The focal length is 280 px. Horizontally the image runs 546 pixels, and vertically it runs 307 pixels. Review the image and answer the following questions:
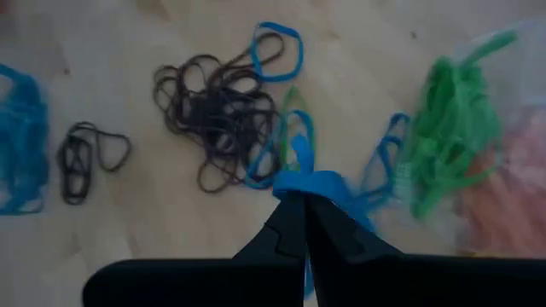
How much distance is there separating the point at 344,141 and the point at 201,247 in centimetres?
14.6

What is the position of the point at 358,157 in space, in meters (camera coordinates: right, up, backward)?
(0.067, -0.002, -0.224)

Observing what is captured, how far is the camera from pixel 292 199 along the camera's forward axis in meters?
0.093

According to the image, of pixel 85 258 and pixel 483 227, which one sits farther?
pixel 85 258

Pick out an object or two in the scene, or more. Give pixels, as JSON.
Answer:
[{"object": "blue band", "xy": [309, 181]}]

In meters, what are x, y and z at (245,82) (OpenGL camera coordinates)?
(-0.028, 0.069, -0.264)

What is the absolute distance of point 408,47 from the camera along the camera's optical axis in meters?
0.244

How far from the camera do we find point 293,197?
95mm

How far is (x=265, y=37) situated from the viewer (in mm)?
275

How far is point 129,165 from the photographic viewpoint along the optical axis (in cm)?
26.3

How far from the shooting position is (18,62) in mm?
334

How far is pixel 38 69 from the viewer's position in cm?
32.4

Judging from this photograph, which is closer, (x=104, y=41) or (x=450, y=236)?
(x=450, y=236)

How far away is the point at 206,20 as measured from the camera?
0.975ft

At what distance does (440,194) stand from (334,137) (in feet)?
0.288

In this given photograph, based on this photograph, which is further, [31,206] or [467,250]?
[31,206]

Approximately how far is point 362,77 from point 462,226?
140 millimetres
